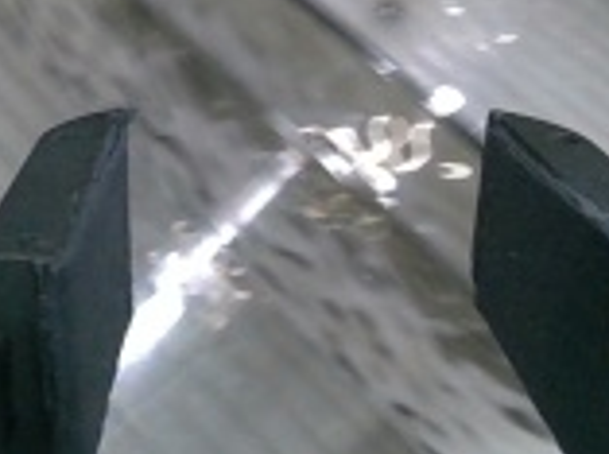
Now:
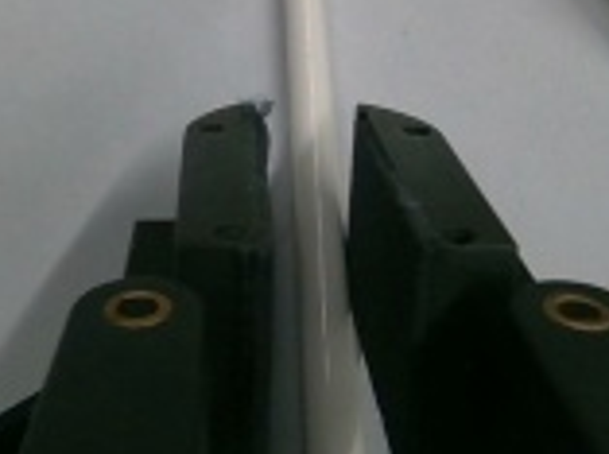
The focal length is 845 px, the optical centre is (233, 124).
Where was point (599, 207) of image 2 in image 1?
out of view
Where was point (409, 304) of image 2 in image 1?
on the gripper
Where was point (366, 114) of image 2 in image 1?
on the gripper
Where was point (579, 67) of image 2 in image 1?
out of view
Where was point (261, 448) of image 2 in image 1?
on the gripper
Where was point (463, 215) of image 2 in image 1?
on the gripper
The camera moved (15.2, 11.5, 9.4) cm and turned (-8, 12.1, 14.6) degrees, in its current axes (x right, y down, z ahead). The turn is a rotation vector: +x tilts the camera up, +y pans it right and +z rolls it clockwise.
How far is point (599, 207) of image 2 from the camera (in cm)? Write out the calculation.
Same point in image 1: out of view, so can't triangulate
Estimated depth ≈ 12.3 cm
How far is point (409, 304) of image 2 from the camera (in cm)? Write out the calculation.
Same point in image 1: it moves with the camera, so can't triangulate
Estimated depth ≈ 7.5 cm
